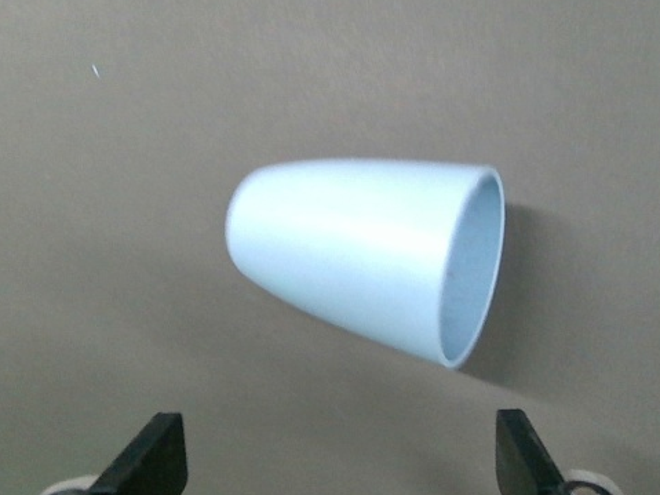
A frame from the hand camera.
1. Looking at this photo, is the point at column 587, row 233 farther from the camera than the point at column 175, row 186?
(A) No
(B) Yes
A
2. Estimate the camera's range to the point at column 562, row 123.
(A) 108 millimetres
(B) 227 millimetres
B
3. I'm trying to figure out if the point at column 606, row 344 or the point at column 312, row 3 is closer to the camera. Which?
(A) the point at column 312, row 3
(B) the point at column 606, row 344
B
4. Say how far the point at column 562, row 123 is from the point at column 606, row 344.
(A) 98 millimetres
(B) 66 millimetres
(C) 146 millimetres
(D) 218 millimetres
A
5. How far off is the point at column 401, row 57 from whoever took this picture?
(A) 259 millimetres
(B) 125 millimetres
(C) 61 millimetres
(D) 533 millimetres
A
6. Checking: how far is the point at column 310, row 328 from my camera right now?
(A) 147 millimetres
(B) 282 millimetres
B
